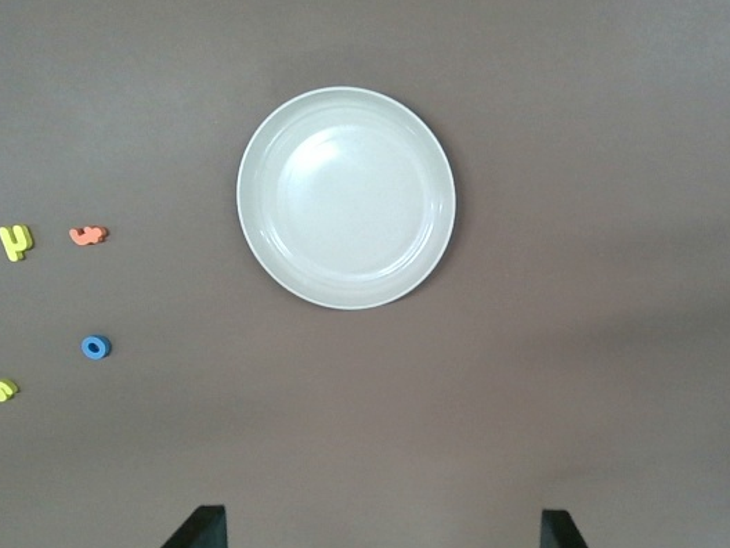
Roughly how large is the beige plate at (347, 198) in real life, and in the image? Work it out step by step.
Actual size ≈ 20.0 cm
Opposite edges: (319, 89), (373, 306)
Size in pixels = √((373 − 319)² + (306 − 89)²) = 224 px
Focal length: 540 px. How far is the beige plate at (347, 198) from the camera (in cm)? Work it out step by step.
Depth = focal length × actual size / size in pixels = 540 × 20.0 / 224 = 48.2 cm
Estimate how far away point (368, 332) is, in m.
0.549
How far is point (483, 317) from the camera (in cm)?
54.2
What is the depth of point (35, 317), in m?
0.550
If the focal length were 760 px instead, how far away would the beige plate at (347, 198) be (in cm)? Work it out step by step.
Depth = focal length × actual size / size in pixels = 760 × 20.0 / 224 = 67.9 cm
